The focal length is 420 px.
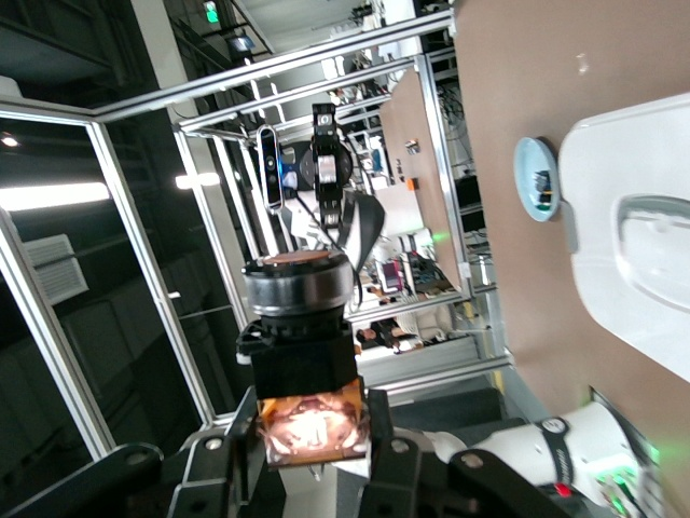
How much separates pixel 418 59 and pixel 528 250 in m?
1.218

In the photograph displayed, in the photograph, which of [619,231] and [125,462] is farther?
[619,231]

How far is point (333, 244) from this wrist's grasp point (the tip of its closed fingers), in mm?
211

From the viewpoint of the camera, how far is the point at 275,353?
13.0 centimetres

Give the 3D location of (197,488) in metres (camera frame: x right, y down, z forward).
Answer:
(-0.034, 0.051, 0.093)

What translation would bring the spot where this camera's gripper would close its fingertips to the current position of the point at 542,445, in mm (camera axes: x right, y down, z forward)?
(391, 300, 643)

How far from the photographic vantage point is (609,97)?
59.7 cm

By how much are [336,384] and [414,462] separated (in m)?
0.034

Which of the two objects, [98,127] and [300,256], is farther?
[98,127]

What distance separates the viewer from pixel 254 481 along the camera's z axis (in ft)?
0.439

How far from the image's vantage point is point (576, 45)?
2.126ft

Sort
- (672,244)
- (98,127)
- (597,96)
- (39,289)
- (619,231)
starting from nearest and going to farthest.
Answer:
(672,244) → (619,231) → (597,96) → (39,289) → (98,127)

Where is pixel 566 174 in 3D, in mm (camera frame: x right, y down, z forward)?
(247, -98, 468)

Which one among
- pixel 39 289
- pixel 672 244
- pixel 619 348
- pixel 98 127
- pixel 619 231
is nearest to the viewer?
pixel 672 244

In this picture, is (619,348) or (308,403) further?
(619,348)

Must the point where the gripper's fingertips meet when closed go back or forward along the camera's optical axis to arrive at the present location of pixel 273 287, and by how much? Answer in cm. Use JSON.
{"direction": "back", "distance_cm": 3.5}

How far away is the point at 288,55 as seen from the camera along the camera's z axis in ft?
4.342

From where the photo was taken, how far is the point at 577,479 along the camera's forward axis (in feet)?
2.593

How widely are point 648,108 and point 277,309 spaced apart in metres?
0.343

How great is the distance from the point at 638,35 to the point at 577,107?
0.563 feet

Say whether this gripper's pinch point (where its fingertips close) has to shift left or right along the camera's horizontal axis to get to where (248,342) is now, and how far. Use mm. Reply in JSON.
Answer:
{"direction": "left", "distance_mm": 21}

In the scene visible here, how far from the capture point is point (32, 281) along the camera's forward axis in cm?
91.6

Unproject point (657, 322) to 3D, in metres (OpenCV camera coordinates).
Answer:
(0.280, 0.056, 0.374)

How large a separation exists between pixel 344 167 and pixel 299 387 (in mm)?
285

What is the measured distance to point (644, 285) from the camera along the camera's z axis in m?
0.378

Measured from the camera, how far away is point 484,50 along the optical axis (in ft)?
3.365

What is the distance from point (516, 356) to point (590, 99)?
38.07 inches
